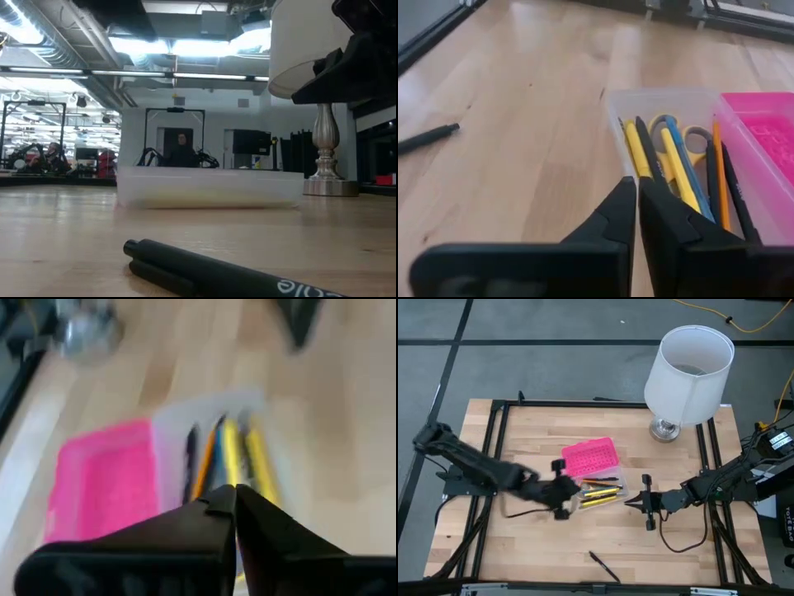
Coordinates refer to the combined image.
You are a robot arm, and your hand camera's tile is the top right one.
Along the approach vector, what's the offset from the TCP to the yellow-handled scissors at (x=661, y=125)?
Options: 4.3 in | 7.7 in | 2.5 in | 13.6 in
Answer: 7.7 in
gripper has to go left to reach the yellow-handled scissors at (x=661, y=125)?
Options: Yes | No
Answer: No
